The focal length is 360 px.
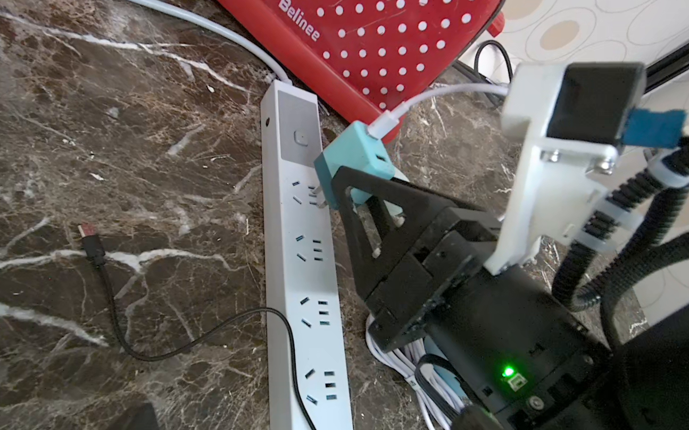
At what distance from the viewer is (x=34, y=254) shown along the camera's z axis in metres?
0.17

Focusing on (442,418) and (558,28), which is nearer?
(442,418)

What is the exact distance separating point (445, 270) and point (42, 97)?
0.848 feet

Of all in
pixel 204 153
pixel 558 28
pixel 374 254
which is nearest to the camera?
pixel 374 254

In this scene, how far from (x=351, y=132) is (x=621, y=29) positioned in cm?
69.5

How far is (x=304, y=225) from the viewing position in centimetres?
25.7

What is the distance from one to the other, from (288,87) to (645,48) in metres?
0.74

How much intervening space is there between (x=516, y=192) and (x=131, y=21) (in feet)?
0.98

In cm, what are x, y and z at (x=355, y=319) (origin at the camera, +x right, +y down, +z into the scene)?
(0.7, 8.0, 29.2)

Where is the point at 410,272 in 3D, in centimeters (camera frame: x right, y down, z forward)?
(2.9, 2.5, 16.7)

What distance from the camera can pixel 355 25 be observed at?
30.9 cm

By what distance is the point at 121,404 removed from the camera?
0.17 meters

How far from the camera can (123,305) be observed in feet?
0.63

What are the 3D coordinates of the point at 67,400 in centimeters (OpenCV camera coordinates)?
(-13.9, 8.7, 16.2)

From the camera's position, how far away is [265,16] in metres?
0.32

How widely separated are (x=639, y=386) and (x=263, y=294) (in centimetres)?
19.7

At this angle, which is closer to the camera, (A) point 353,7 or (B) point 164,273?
(B) point 164,273

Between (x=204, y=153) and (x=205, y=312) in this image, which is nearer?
(x=205, y=312)

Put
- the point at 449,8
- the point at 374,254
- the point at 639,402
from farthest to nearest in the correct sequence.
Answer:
the point at 449,8 > the point at 374,254 > the point at 639,402

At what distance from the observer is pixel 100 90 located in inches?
9.22

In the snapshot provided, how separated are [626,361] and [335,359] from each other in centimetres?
14.5

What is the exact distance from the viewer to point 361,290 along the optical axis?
202 millimetres

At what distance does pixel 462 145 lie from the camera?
524mm
